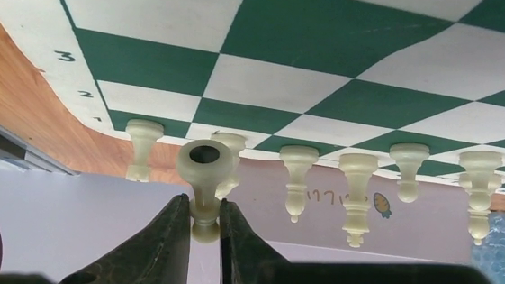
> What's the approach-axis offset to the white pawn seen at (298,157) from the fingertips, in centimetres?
Something like 4.1 cm.
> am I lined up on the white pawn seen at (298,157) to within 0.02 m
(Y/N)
N
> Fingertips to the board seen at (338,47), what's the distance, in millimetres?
82 mm in a straight line.
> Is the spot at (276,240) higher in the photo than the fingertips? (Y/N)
N.
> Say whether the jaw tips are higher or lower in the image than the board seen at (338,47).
In the image, the jaw tips appear lower than the board seen at (338,47).
